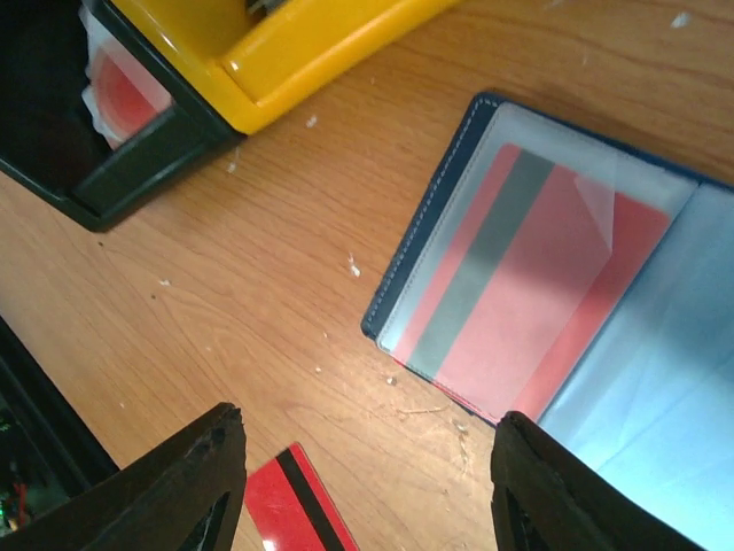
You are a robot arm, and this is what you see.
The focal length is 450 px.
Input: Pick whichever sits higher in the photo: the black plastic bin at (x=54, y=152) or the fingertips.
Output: The black plastic bin at (x=54, y=152).
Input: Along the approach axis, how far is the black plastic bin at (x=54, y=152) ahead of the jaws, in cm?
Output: 16.1 centimeters.
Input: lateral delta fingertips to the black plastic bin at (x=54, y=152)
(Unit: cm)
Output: Left by 16.5 centimeters.
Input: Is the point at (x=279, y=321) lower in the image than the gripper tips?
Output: No.
